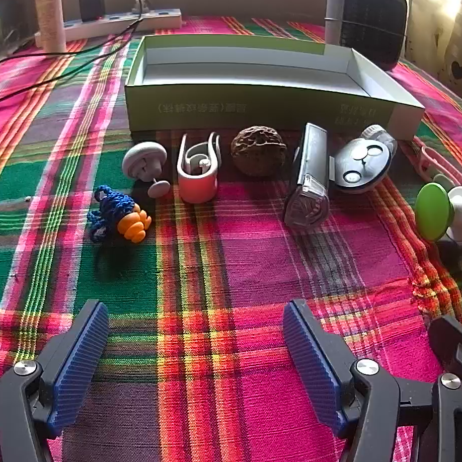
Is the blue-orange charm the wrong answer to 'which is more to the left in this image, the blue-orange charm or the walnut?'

no

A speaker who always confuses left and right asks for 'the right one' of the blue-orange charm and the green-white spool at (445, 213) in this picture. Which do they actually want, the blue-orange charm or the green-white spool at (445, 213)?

the blue-orange charm

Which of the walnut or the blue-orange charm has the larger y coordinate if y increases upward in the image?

the walnut

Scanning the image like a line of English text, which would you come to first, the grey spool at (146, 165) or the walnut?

the grey spool

